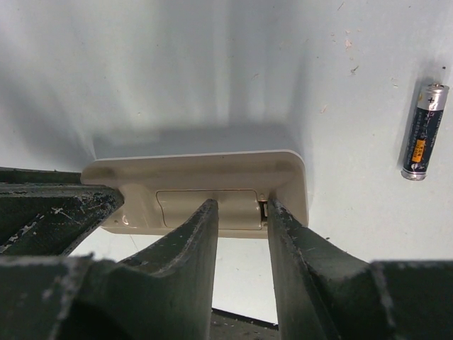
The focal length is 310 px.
Right or left: which way to slide the gripper toward the dark battery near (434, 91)?
right
Is the gripper going to be short of the dark battery even after moving 2 inches in the direction it points? Write 1 for yes and 0 for no.
0
